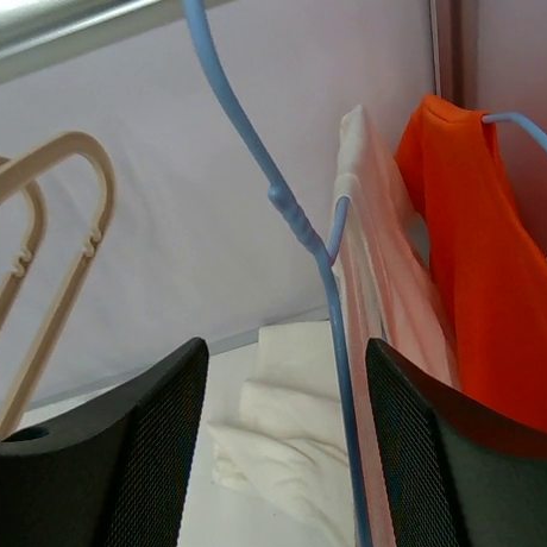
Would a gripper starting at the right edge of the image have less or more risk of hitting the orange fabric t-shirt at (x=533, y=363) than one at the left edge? more
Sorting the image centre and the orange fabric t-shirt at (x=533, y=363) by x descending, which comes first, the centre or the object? the object
